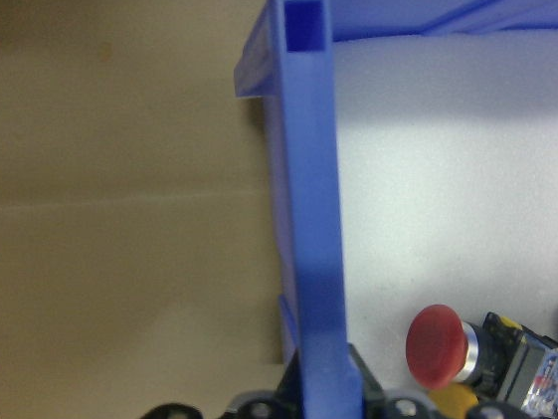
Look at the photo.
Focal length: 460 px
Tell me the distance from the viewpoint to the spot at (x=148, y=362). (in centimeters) That's 27.8 centimeters.
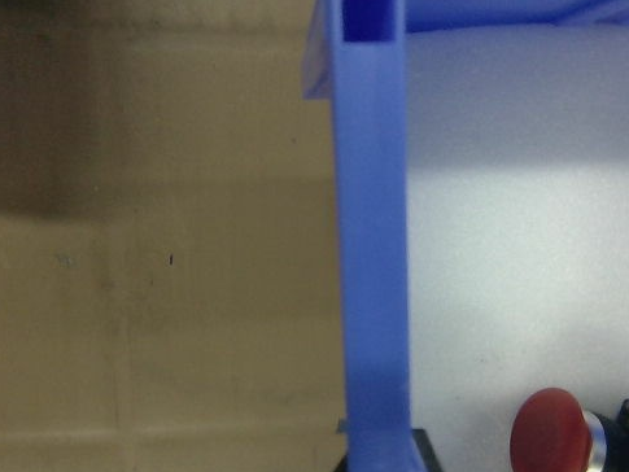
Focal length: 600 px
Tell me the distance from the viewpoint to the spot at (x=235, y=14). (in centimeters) That's 34.7 centimeters.
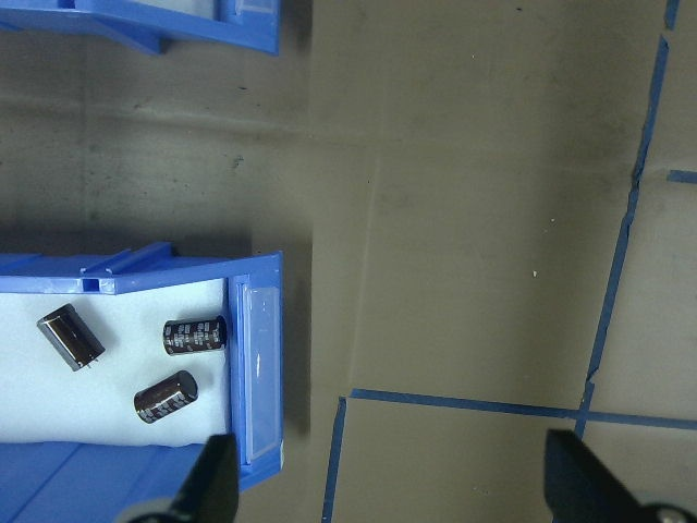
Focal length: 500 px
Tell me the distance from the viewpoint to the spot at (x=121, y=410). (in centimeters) That's 45.9 centimeters.
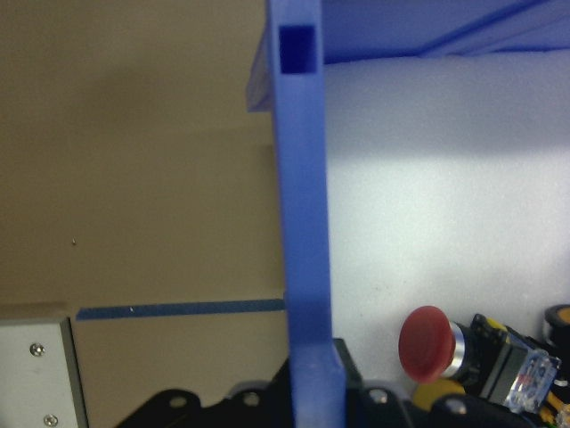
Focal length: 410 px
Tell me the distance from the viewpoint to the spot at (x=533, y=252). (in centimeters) That's 30.8 centimeters.
